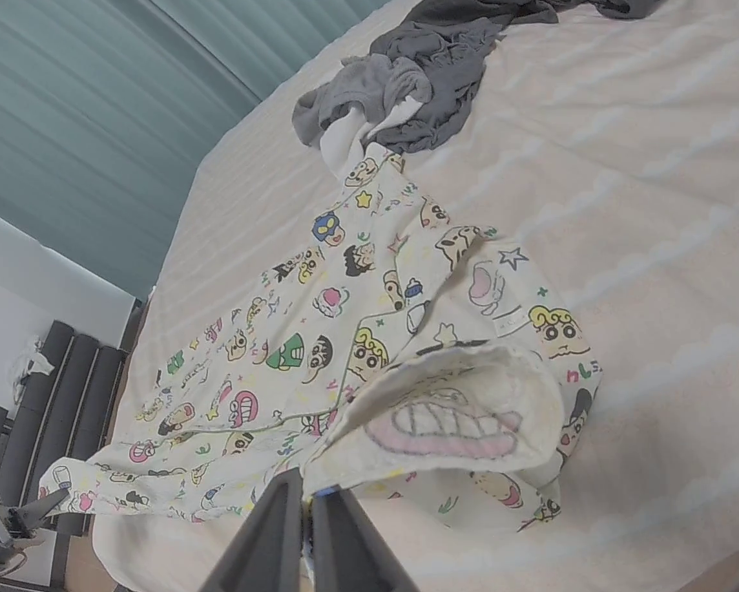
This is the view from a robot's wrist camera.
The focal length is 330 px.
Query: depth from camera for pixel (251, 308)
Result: About 43.7 centimeters
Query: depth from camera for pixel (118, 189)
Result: About 147.6 centimeters
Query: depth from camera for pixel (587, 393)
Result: About 19.8 centimeters
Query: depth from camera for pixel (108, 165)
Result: About 136.0 centimeters
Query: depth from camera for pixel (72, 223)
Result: About 151.3 centimeters
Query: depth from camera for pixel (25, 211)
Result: About 131.7 centimeters
